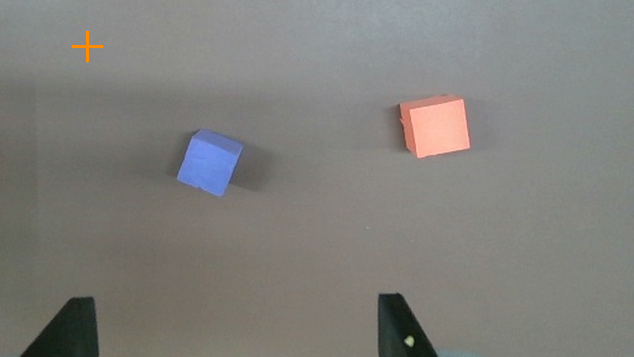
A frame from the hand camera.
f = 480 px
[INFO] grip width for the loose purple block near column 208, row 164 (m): 0.063
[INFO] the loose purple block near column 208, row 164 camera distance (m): 0.583
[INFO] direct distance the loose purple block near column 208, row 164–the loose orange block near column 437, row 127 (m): 0.274
